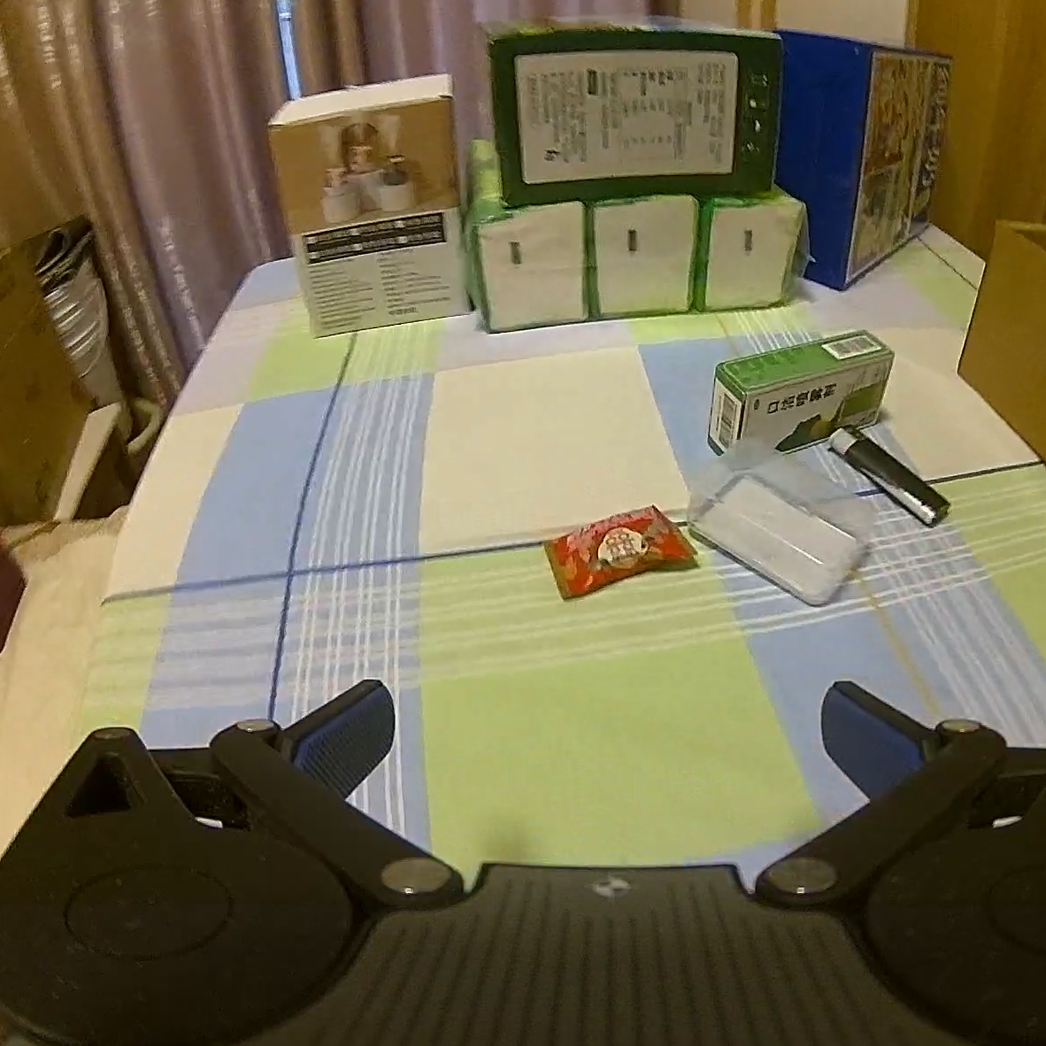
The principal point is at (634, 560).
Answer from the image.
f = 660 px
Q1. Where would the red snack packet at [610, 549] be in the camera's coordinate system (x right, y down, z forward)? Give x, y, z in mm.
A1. 0, 11, 322

